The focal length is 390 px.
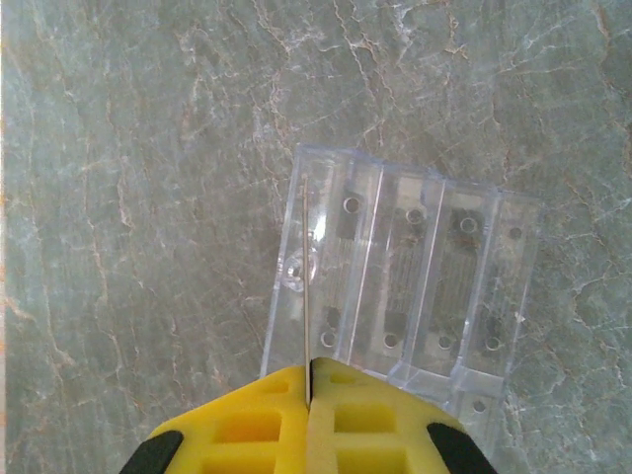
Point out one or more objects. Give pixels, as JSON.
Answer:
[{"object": "clear rack", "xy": [425, 286]}, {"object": "credit card", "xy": [306, 286]}]

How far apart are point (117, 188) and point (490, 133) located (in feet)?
0.898

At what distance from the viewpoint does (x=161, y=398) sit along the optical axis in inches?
11.75

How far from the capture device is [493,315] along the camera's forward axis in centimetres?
21.2

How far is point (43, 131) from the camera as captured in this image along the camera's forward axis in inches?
13.45

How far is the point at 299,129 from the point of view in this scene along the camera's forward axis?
25.3 centimetres

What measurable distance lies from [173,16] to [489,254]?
277mm

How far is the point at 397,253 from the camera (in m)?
0.230

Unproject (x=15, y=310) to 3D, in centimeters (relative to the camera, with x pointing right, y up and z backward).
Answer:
(-27.7, -6.8, -36.0)

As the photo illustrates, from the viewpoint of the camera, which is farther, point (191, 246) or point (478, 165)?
point (191, 246)

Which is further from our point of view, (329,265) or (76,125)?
(76,125)

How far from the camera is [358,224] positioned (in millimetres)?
238

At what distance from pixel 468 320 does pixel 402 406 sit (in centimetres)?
16.5

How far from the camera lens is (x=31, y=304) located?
352mm

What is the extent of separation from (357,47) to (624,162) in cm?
15.7

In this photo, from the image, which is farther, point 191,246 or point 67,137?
point 67,137

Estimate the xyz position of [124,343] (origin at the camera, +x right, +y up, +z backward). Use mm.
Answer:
(-150, -85, -311)

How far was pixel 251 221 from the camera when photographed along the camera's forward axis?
26.7 centimetres
